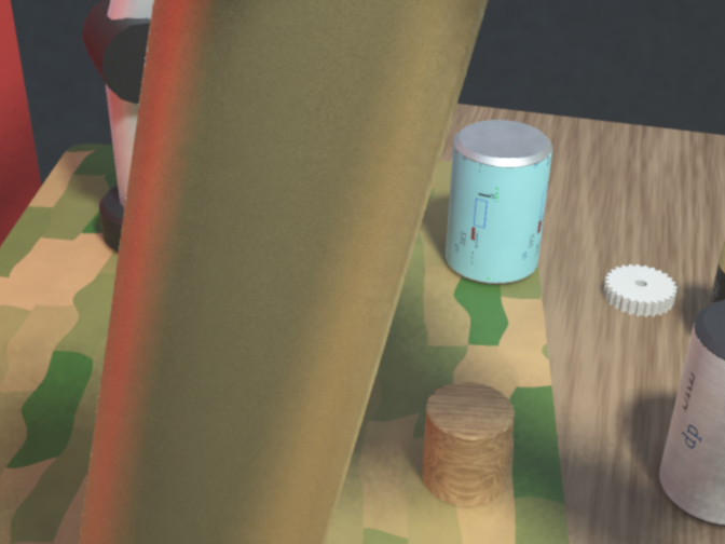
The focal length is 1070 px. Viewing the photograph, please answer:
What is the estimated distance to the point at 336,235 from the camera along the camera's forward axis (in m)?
0.235

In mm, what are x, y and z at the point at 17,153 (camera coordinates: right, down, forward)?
(-412, -141, 1269)

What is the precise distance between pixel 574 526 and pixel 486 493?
0.178ft

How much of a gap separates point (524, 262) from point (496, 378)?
0.408 feet

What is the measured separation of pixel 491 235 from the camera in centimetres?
80.6

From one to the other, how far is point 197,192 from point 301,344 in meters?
0.044

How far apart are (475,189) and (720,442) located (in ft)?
0.907

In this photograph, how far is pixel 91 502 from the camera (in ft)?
0.975

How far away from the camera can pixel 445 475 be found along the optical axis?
2.058 feet

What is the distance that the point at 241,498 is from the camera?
0.886ft

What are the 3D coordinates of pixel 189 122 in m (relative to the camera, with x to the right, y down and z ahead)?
(-0.037, -0.032, 0.226)

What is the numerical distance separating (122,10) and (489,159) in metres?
0.286

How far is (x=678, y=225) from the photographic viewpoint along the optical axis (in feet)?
3.012

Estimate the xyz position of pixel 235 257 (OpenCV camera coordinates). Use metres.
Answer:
(-0.028, -0.003, 0.235)

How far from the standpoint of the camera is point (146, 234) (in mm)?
246

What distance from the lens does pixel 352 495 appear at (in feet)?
2.106

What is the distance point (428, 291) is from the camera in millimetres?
825
